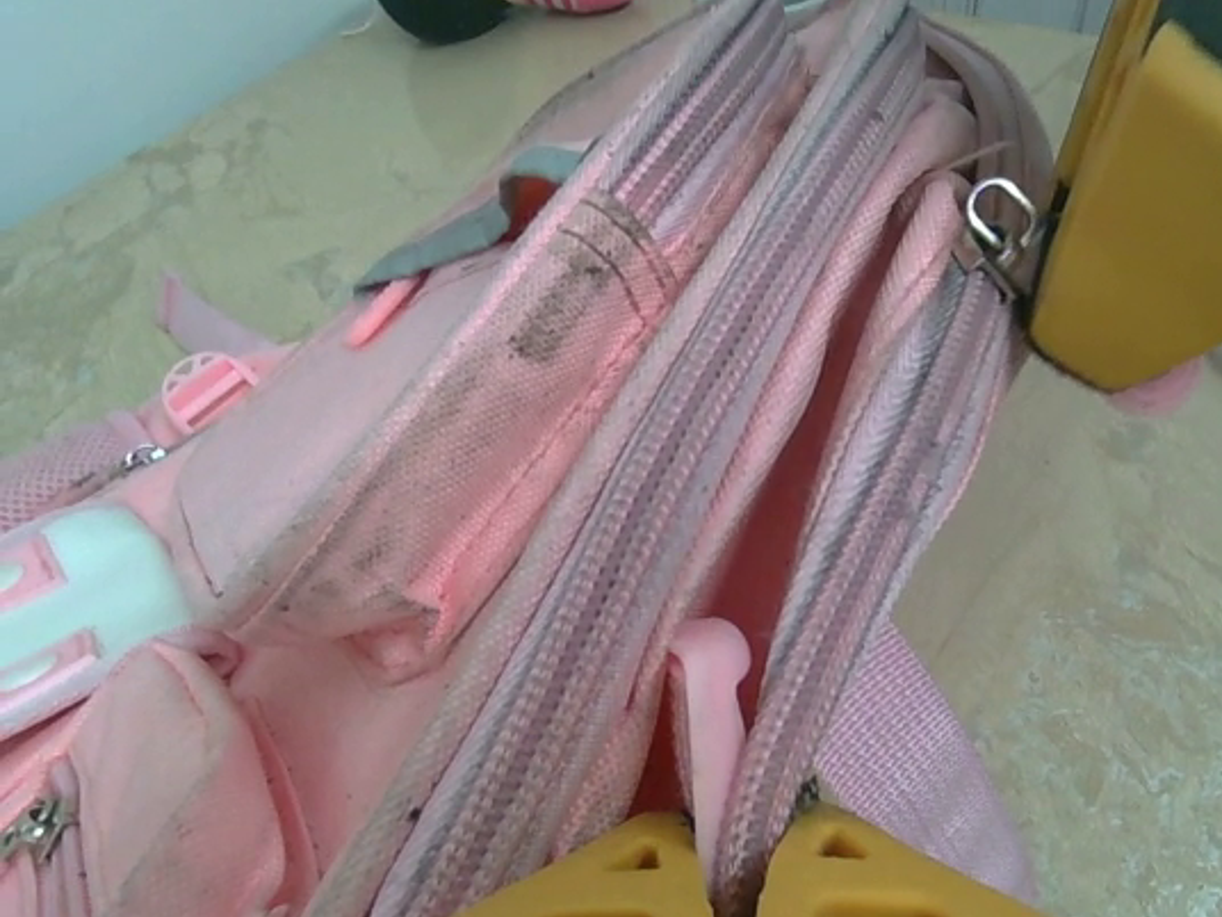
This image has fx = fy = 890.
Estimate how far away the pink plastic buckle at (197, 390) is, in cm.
31.6
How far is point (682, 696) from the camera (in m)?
0.088
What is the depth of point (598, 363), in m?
0.115
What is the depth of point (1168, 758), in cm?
25.7
